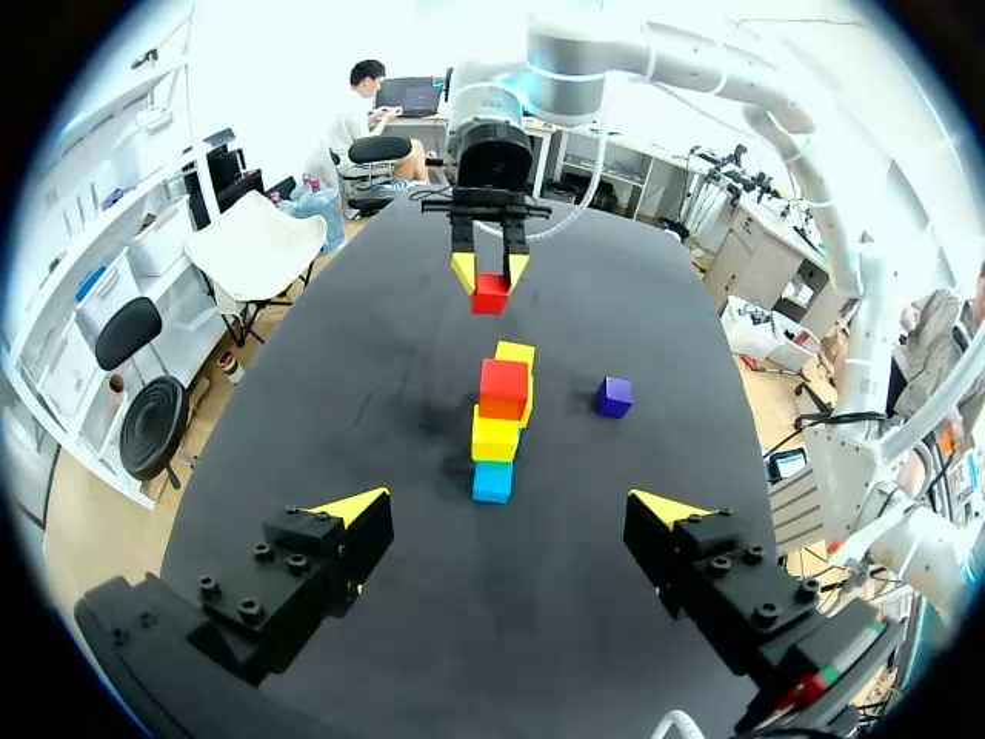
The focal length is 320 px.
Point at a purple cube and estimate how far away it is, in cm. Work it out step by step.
Location: (613, 399)
Edge pixels: (610, 417), (619, 379)
Apparent size = sqrt((619 - 610)^2 + (417 - 379)^2) = 39 px
True size: about 4.1 cm
Depth = focal length * true size / apparent size = 320 * 4.1 / 39 = 33.6 cm
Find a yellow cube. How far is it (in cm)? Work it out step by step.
Location: (494, 434)
Edge pixels: (473, 433), (518, 436)
Apparent size = sqrt((518 - 473)^2 + (436 - 433)^2) = 45 px
True size: about 3.0 cm
Depth = focal length * true size / apparent size = 320 * 3.0 / 45 = 21.3 cm
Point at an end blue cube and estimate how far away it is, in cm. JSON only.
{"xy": [494, 476], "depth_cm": 25.7}
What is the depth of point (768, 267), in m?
1.39
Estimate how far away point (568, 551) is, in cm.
25.2
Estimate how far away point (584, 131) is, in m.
1.86
